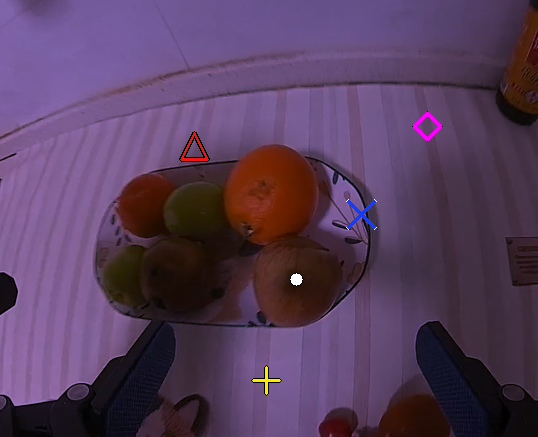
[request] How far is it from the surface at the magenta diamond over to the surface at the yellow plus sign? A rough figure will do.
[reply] 308 mm
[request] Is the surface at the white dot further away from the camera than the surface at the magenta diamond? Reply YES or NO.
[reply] NO
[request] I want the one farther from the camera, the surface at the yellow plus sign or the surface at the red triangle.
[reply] the surface at the red triangle
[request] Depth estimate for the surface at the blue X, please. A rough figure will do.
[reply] 268 mm
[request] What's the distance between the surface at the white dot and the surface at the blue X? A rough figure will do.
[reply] 96 mm
